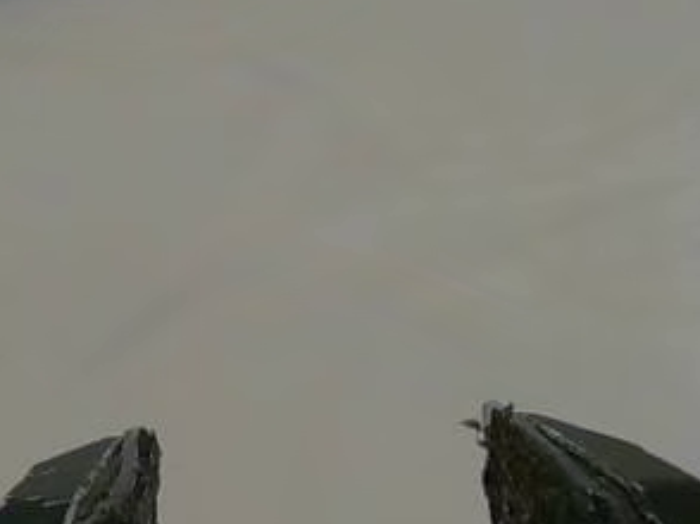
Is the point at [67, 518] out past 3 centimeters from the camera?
Yes.
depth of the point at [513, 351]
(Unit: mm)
About 377 millimeters.
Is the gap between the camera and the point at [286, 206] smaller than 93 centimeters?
Yes.
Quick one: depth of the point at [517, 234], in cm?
About 45.2 centimeters.
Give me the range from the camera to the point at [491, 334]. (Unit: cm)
About 38.7 centimeters.
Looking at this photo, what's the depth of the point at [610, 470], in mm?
About 84 millimeters.
